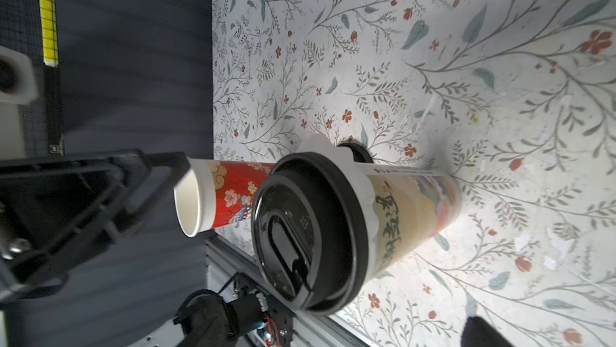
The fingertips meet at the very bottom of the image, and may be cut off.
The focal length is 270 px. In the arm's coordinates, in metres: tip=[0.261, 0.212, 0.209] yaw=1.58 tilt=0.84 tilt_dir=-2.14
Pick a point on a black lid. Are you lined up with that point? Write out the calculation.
Black lid: at (307, 220)
Where the gripper would land if lowered vertically: (500, 234)
Error right in the picture ≈ -0.044 m
Error up in the picture ≈ 0.029 m
Picture right, in the arm's axes = (cos(yaw), sin(yaw)) = (cos(1.58), sin(1.58)) = (-0.009, 1.000)
Picture up, in the arm's axes = (-sin(yaw), cos(yaw)) = (-1.000, -0.009)
Move = error right × picture right + error up × picture up = -0.044 × (-0.009, 1.000) + 0.029 × (-1.000, -0.009) = (-0.029, -0.044) m
New position = tip + move = (0.261, 0.212) + (-0.029, -0.044) = (0.232, 0.168) m
Distance to move = √((-0.029)² + (-0.044)²) = 0.053 m
Lined up (within 0.02 m)? 0.053 ≥ 0.02, so no
